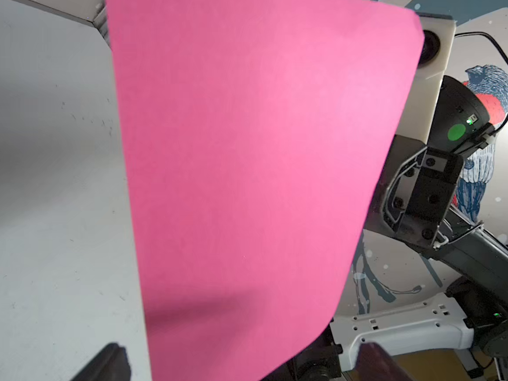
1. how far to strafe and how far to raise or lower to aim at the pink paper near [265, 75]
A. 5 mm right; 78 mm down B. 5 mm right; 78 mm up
B. 5 mm right; 78 mm up
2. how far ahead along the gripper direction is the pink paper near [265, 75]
16 mm.
